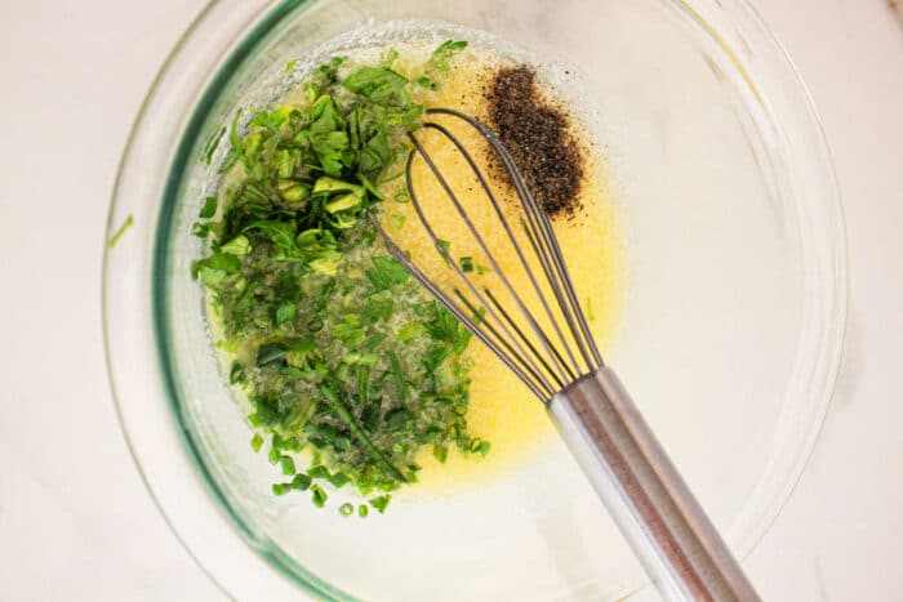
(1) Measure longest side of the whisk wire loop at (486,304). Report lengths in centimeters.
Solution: close to 9.5 cm
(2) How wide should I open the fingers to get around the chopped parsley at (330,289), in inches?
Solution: It measures about 3.2 in.
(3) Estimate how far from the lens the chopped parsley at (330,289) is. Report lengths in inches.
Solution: About 14.5 in from the camera.
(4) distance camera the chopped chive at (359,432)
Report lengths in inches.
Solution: 14.5 in.
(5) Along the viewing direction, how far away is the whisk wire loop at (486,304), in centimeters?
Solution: 34.0 cm from the camera.
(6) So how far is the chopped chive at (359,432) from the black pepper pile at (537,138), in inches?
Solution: approx 4.4 in
